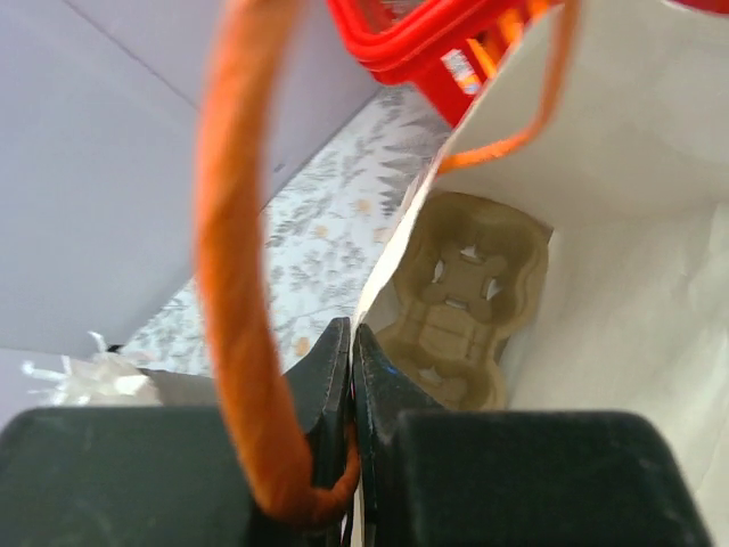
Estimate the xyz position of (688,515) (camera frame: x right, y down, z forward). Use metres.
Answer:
(0.022, 0.016, 0.029)

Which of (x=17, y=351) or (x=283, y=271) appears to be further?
(x=17, y=351)

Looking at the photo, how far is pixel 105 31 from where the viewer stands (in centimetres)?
39.5

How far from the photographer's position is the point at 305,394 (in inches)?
3.34

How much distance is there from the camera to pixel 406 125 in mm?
492

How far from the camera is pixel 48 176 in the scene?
45.9 cm

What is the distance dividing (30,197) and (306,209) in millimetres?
294

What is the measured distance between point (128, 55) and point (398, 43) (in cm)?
33.6

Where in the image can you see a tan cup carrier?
(461, 302)

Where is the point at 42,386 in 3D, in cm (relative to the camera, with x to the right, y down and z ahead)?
(-41.4, 14.4, 58.4)

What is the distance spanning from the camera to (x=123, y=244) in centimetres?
55.7

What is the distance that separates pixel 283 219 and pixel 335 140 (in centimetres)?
11.5

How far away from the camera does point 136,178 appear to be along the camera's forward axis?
1.652ft

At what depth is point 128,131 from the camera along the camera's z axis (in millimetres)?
464

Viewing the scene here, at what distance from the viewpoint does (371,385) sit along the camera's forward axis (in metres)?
0.09

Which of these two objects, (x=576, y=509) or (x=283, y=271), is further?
(x=283, y=271)

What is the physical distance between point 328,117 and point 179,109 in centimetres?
17.6

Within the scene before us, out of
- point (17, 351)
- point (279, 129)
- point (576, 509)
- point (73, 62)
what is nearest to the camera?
point (576, 509)
